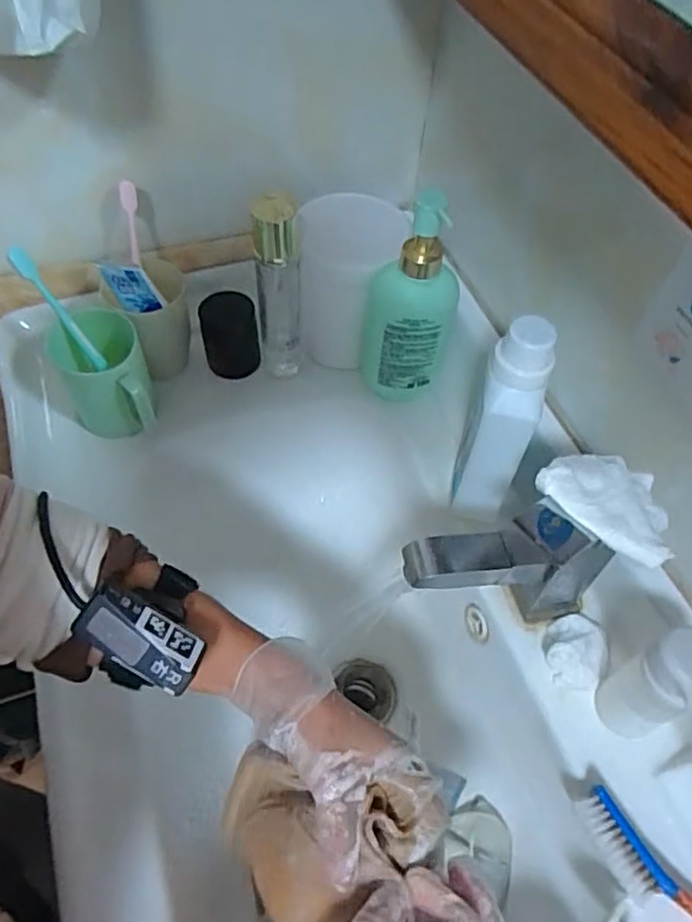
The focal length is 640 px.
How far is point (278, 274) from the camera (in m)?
0.606
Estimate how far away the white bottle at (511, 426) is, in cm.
51.5
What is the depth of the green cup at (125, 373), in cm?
59.8
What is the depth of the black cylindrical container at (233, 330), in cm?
67.4
